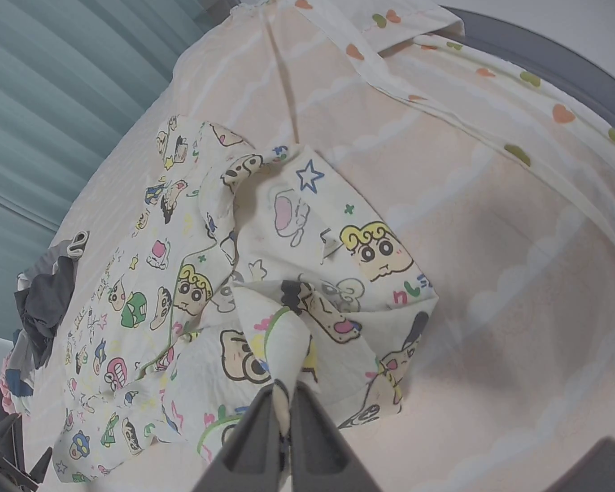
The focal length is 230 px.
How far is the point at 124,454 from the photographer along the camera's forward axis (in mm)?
148

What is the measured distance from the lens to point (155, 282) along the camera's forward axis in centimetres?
23.8

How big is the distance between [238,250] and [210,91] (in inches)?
8.62

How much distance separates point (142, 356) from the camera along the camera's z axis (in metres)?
0.197

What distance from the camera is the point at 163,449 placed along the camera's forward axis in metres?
0.142

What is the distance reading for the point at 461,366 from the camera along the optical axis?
4.33 inches

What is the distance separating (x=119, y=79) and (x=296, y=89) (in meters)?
1.402

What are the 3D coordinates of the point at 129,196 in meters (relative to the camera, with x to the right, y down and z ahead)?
(-0.383, -0.115, 0.416)

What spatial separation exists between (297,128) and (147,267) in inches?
9.50

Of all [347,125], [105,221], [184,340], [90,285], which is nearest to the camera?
[184,340]

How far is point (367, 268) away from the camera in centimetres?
14.9

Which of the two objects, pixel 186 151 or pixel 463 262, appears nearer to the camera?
pixel 463 262

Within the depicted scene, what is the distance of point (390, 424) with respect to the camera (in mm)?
109

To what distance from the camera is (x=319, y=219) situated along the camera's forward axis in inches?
6.73

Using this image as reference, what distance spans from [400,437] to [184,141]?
35.3 cm

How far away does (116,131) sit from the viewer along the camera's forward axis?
1017 millimetres

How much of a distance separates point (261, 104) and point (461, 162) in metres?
0.193

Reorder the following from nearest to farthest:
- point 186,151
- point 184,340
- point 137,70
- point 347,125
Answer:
point 184,340 → point 347,125 → point 186,151 → point 137,70

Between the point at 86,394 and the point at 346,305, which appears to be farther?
the point at 86,394

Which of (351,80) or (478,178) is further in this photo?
(351,80)

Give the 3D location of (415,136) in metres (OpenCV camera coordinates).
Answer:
(0.093, -0.094, 0.183)

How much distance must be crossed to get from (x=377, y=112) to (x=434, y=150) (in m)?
0.070

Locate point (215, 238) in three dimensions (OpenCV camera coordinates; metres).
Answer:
(-0.088, -0.008, 0.213)
